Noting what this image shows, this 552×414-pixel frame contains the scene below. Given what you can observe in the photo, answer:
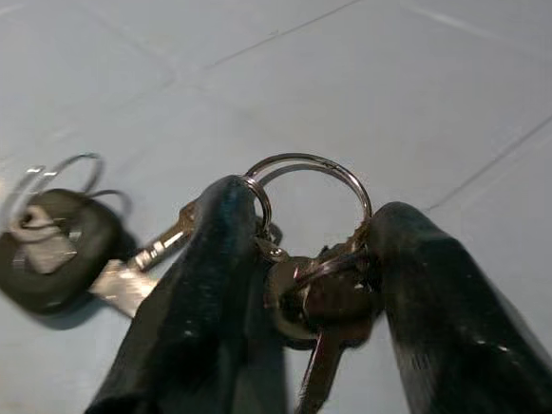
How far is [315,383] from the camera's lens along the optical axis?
0.10 m

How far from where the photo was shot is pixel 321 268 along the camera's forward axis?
0.321ft

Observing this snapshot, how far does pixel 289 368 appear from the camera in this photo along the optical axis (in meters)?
0.10

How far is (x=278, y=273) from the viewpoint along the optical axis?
9.9cm

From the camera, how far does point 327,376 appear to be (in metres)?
0.10

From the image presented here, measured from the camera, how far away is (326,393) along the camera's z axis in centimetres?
10.3

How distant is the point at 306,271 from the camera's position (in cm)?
9.8

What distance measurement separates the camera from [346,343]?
10.8 centimetres
